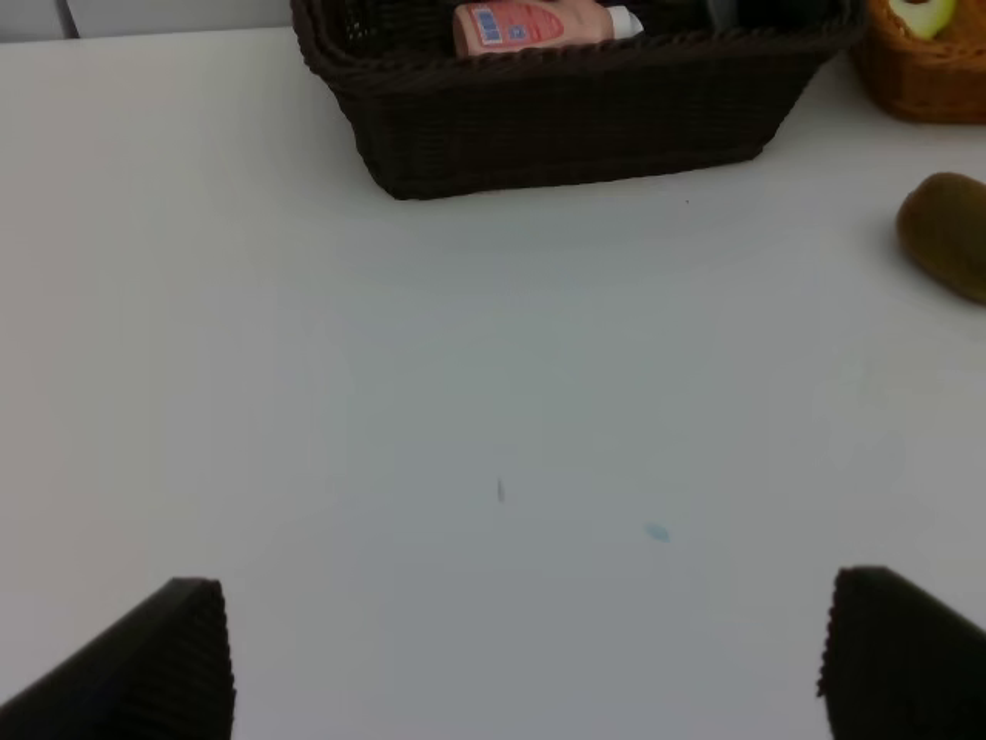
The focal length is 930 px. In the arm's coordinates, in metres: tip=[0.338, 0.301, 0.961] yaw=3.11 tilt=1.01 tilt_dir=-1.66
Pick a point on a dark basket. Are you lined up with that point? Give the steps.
Dark basket: pixel (570, 124)
Spot straight below the gripper: below the picture
Offset right in the picture ≈ 0.059 m
Offset up in the picture ≈ 0.357 m
Picture right, in the arm's axes = (cos(yaw), sin(yaw)) = (cos(3.11), sin(3.11)) = (-1.000, 0.032)
Picture up, in the arm's axes = (-sin(yaw), cos(yaw)) = (-0.032, -1.000)
Move = offset right × picture right + offset up × picture up = 0.059 × (-1.000, 0.032) + 0.357 × (-0.032, -1.000) = (-0.070, -0.355) m
Goal = tip + move = (0.338, 0.301) + (-0.070, -0.355) = (0.268, -0.054) m
Distance to move = √((-0.070)² + (-0.355)²) = 0.362 m
Lined up (within 0.02 m)? 0.362 ≥ 0.02, so no
